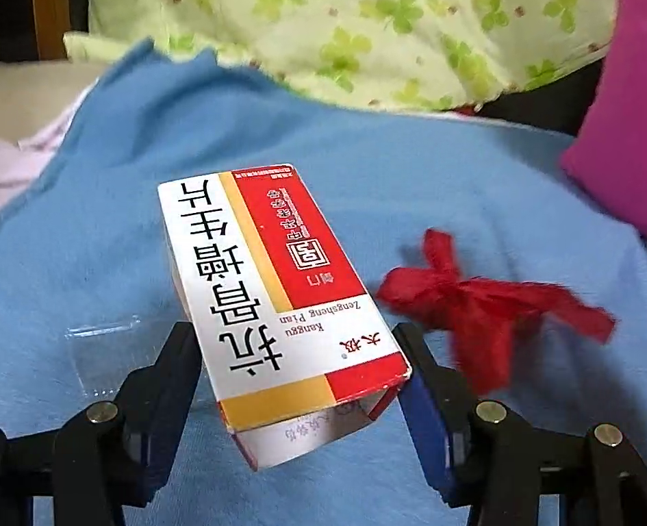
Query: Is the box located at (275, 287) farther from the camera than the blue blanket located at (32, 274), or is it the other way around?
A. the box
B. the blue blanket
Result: B.
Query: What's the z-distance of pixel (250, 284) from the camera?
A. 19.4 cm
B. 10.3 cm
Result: B.
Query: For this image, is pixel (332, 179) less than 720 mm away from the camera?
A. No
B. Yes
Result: B.
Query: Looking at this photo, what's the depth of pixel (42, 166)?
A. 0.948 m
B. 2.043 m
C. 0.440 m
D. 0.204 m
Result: C.
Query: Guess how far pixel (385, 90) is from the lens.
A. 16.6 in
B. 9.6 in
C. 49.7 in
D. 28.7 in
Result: D.
